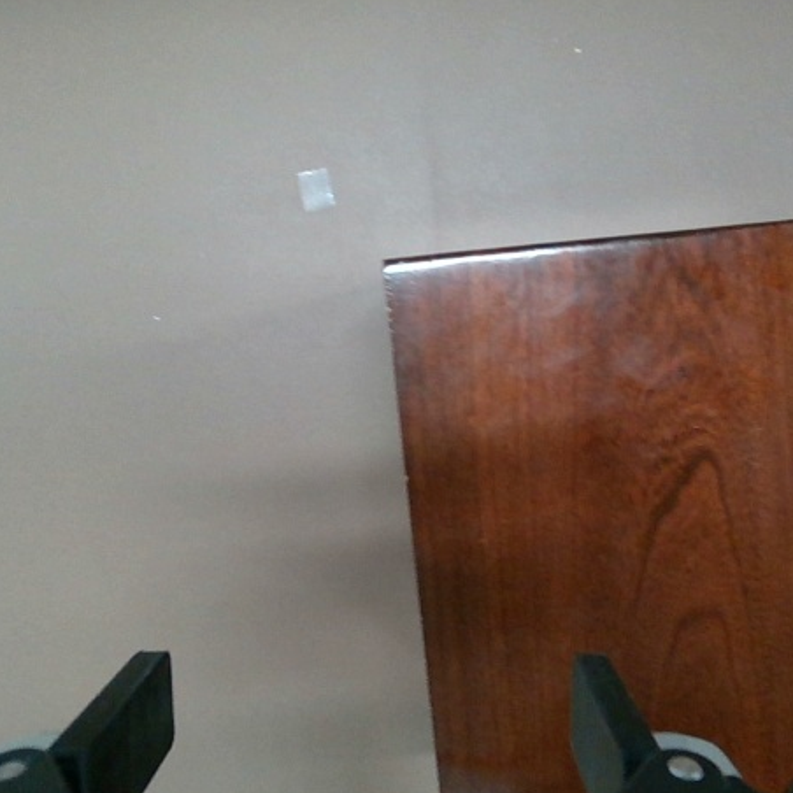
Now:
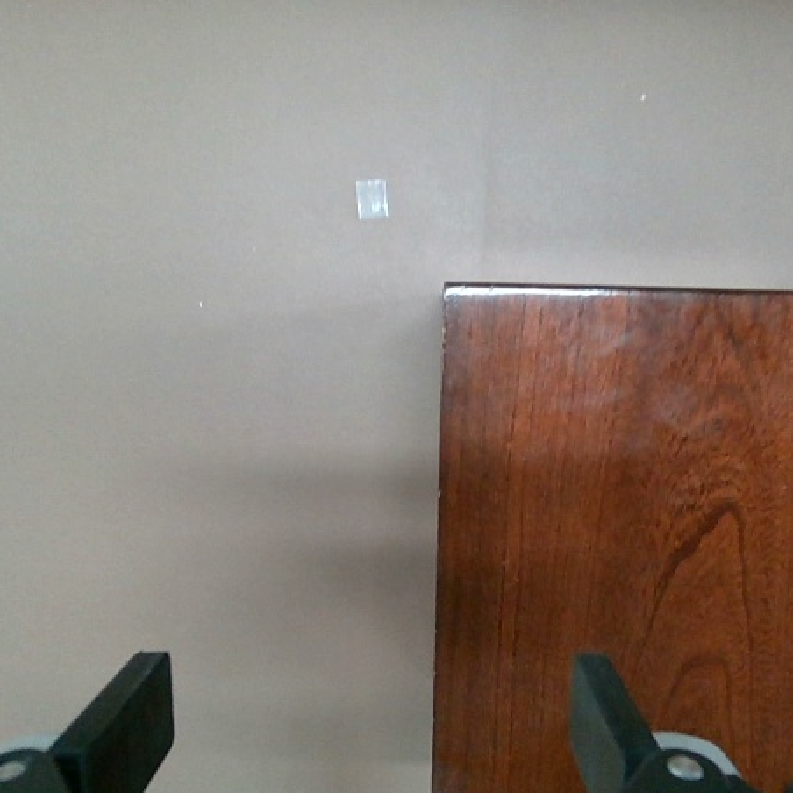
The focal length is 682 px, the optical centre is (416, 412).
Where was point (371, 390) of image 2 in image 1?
[339, 383]
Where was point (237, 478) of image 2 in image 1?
[216, 488]
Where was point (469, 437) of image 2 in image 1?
[429, 416]
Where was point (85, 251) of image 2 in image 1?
[32, 278]
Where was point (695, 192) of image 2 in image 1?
[643, 140]
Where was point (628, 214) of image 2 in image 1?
[578, 172]
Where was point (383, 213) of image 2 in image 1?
[329, 202]
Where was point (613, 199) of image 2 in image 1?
[560, 158]
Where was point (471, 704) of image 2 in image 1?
[467, 688]
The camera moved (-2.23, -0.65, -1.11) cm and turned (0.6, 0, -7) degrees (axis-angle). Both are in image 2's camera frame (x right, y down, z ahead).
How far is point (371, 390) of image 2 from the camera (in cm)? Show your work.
Same point in image 1: (339, 383)
Lens distortion: small
Without the rotation = (339, 383) rotated by (-0.6, 0, 7) degrees = (343, 381)
Parallax in x = 343 - 371 = -28 px
Pixels from centre = 343 - 416 = -73 px
Depth = (focal length * move right - pixels from centre * move ahead) / parallax = (682 * (-2.23) - (-73) * (-1.11)) / (-28) = (-1520.86 - 81.03) / (-28) = -1601.89 / (-28) = 57.2 cm
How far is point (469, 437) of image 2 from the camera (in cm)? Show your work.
Same point in image 1: (429, 416)
Lens distortion: small
Without the rotation = (429, 416) rotated by (-0.6, 0, 7) degrees = (428, 425)
Parallax in x = 428 - 469 = -41 px
Pixels from centre = 428 - 416 = 12 px
Depth = (focal length * move right - pixels from centre * move ahead) / parallax = (682 * (-2.23) - 12 * (-1.11)) / (-41) = (-1520.86 - (-13.32)) / (-41) = -1507.54 / (-41) = 36.8 cm
